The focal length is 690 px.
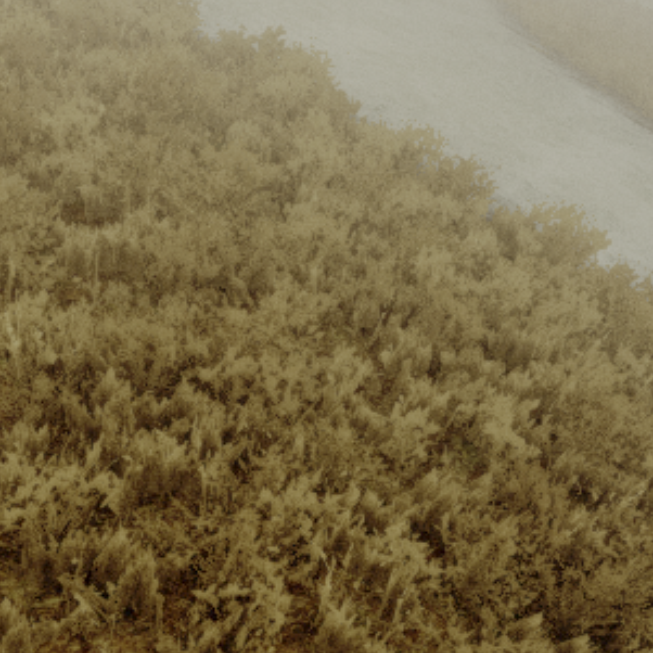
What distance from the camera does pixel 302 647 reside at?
11.0 feet

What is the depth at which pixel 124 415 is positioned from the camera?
12.9 feet

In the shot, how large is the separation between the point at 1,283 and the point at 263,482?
2401 mm

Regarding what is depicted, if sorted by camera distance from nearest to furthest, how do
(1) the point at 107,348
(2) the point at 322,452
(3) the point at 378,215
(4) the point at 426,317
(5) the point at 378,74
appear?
(2) the point at 322,452
(1) the point at 107,348
(4) the point at 426,317
(3) the point at 378,215
(5) the point at 378,74

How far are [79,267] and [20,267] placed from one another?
669 millimetres

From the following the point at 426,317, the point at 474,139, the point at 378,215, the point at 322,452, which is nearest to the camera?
the point at 322,452

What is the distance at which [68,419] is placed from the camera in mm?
3885

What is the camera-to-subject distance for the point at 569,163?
1171 cm

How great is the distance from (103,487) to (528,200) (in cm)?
780

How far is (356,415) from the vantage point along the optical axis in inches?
182

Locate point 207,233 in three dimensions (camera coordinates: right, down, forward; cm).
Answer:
(-86, -66, 518)

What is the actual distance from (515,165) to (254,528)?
8.83 m

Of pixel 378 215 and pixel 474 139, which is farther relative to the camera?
pixel 474 139

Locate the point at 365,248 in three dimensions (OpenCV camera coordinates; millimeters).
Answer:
(354, -655, 6113)

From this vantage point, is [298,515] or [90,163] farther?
[90,163]

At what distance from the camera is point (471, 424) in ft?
16.9

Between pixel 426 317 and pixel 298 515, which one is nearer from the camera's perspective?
pixel 298 515

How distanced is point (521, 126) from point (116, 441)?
10.8 m

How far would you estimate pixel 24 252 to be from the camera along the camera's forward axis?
482cm

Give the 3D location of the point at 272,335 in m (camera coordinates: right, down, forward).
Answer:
(-0.33, 0.07, 4.40)

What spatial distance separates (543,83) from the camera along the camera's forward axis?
15.4m

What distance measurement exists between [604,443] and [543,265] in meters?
2.17

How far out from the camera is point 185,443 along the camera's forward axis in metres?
3.79
